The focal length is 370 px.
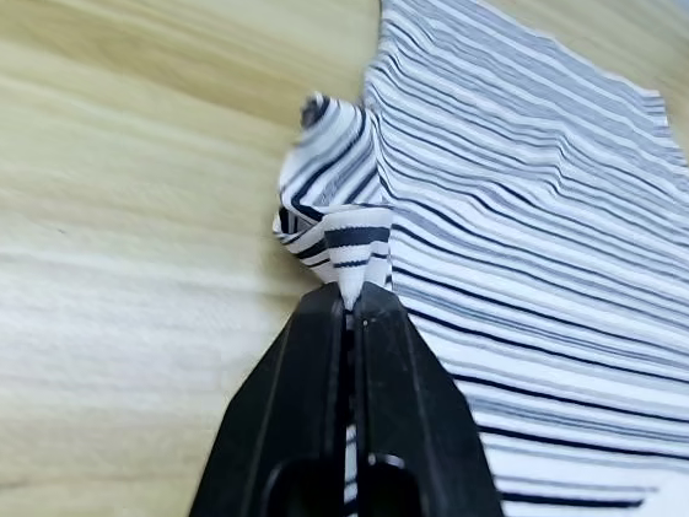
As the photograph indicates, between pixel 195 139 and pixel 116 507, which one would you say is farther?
pixel 195 139

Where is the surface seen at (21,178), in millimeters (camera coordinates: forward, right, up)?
(117, -96, 24)

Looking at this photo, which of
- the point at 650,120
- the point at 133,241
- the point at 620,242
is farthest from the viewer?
the point at 650,120

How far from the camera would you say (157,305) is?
4.47 inches

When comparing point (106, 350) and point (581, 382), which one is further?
point (581, 382)

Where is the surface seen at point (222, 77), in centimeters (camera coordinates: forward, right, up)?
(16.7, -5.2, 7.8)

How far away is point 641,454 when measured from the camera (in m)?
0.145

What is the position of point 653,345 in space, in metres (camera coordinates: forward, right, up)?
(0.179, 0.157, -0.044)

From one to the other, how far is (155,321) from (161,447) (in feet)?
0.113

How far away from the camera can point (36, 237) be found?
11.1 centimetres

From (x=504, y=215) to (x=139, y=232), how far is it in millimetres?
158

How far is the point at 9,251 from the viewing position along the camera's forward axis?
0.107 meters

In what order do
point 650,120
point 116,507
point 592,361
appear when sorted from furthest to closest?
point 650,120 > point 592,361 > point 116,507

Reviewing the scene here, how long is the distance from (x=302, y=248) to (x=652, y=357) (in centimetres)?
18.4

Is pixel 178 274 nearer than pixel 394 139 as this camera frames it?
Yes

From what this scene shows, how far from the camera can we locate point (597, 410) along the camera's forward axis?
0.482 ft

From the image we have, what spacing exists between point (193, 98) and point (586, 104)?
29.3 cm

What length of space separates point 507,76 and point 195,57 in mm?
210

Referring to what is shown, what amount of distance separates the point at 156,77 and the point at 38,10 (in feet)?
0.156

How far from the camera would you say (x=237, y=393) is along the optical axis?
63 mm

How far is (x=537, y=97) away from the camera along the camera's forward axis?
0.876 feet

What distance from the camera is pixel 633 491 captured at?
0.444 feet

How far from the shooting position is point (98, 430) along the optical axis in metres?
0.095
